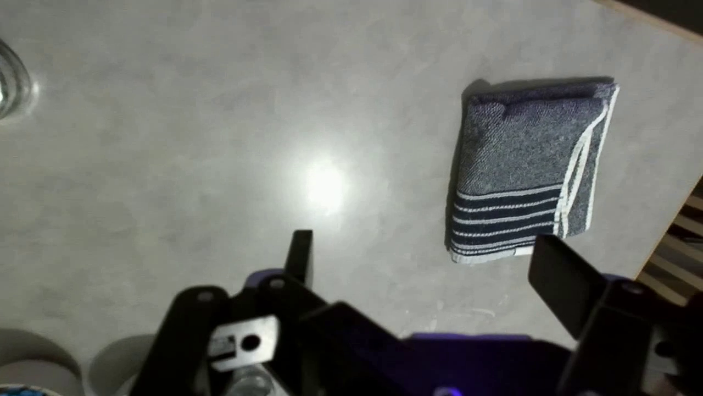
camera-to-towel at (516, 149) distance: 520 millimeters
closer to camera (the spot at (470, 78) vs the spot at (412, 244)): The spot at (470, 78)
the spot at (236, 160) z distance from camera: 498 millimeters
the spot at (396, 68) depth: 490 millimeters
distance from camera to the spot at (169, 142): 473 millimeters
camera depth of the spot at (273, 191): 524 millimeters
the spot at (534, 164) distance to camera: 549 millimeters
